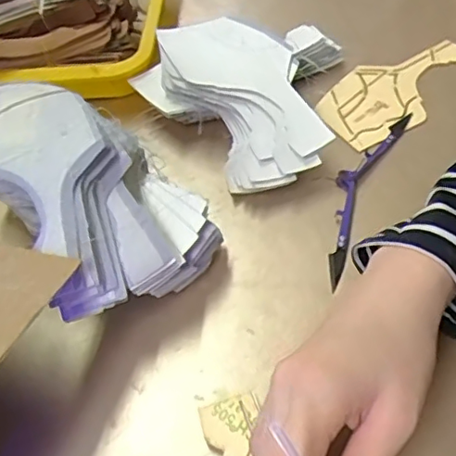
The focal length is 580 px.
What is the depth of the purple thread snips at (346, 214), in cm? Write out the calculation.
Endpoints: (409, 114), (331, 291)
True size: about 14.4 cm
Size in the image = sqrt((409 - 331)^2 + (291 - 114)^2) = 193 px
Distance from the camera = focal length * true size / size in the image = 580 * 14.4 / 193 = 43.3 cm
